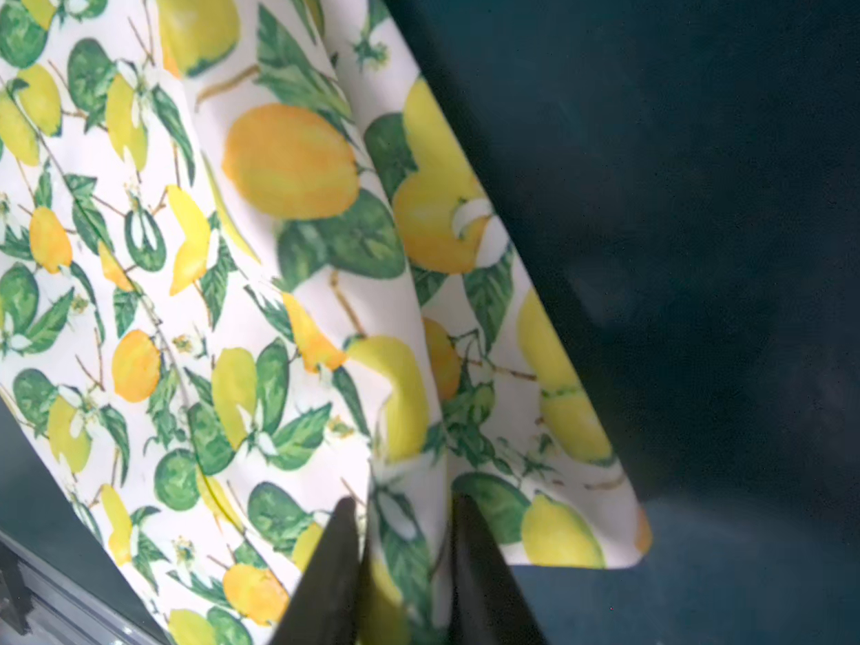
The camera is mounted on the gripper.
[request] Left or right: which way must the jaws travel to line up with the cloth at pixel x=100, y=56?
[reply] left
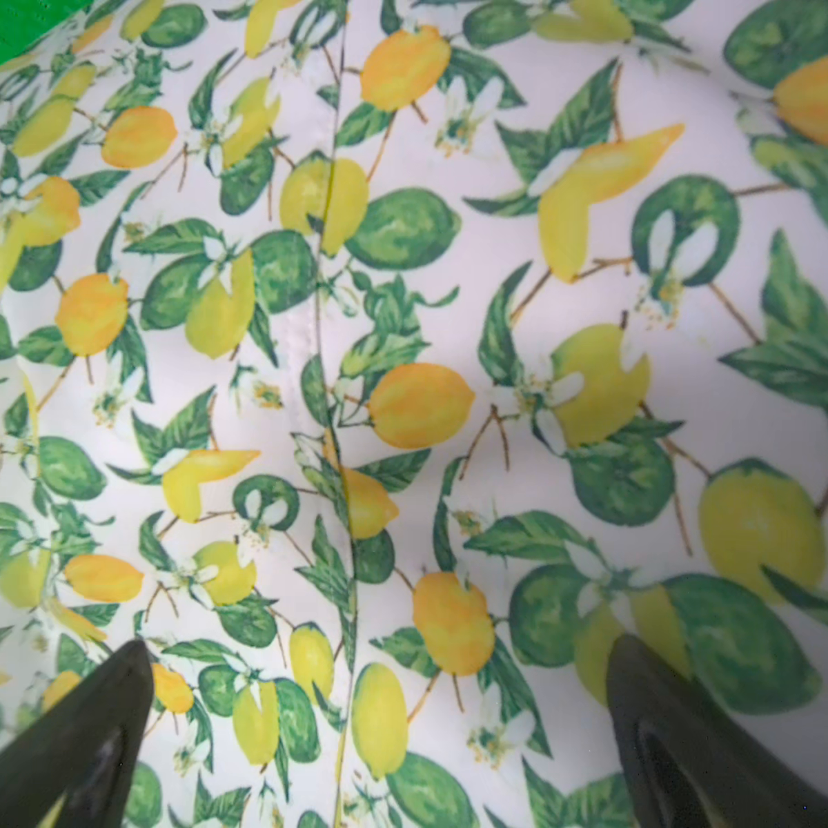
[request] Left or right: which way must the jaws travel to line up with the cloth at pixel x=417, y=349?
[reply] right
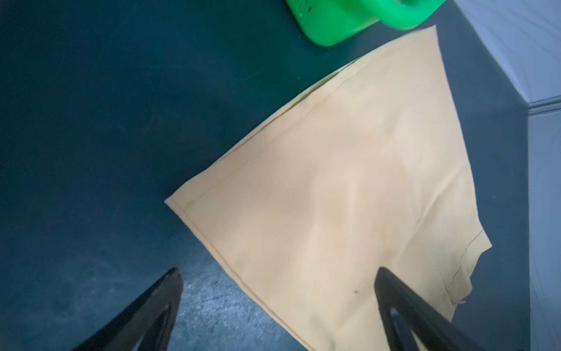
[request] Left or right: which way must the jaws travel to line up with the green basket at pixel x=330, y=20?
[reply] right
